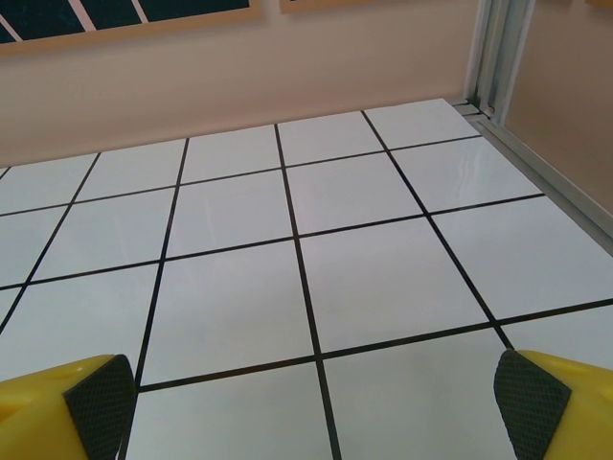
Estimate how far the spot at [330, 402] lies from the spot at [212, 123] in the physical scene. Report lengths in m. Return JSON.
=> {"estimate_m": 0.361}
What's the range from the camera to the spot at [324, 129] in m? Return JSON.
=> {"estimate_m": 0.410}
Which one's nearer, the spot at [212, 123] or the spot at [561, 347]? Return JSON.
=> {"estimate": "spot at [561, 347]"}
Tell me the distance between the camera and the spot at [330, 402]. Report lengths in m. Return JSON.
=> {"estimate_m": 0.188}
Range to the spot at [288, 268] in m? Return JSON.
=> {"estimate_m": 0.260}
